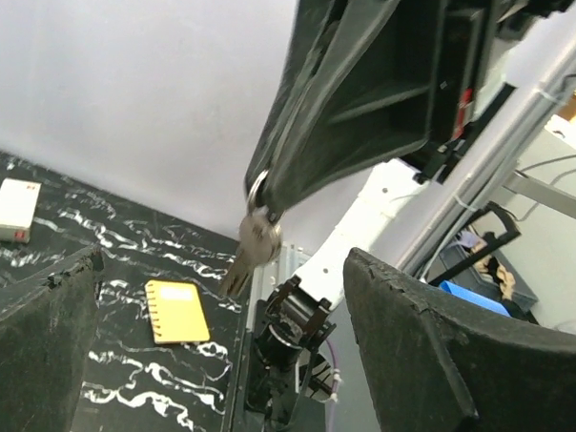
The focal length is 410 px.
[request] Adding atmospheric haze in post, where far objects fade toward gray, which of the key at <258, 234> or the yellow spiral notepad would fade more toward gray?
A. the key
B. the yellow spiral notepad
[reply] B. the yellow spiral notepad
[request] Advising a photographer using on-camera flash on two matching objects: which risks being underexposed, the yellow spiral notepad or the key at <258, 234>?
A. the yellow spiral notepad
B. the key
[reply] A. the yellow spiral notepad
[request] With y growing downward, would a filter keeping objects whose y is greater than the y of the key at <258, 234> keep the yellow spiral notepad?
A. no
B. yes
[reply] B. yes
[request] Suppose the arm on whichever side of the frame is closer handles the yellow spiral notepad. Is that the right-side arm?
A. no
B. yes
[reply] A. no
